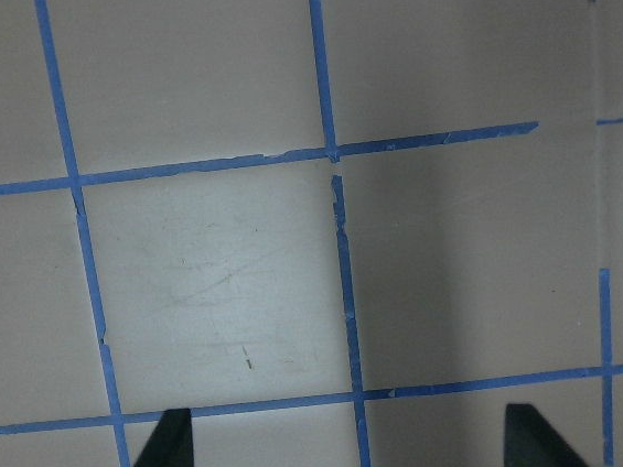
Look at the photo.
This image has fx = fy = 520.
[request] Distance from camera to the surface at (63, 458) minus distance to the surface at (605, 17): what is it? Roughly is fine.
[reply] 8 cm
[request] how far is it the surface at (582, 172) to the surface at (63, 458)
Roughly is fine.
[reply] 58 cm
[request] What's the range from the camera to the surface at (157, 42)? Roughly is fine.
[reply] 45 cm
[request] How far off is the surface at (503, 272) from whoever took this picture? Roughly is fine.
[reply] 48 cm
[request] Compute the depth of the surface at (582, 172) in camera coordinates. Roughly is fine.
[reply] 47 cm
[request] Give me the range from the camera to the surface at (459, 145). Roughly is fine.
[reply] 46 cm
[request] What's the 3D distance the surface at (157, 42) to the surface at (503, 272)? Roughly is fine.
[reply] 38 cm
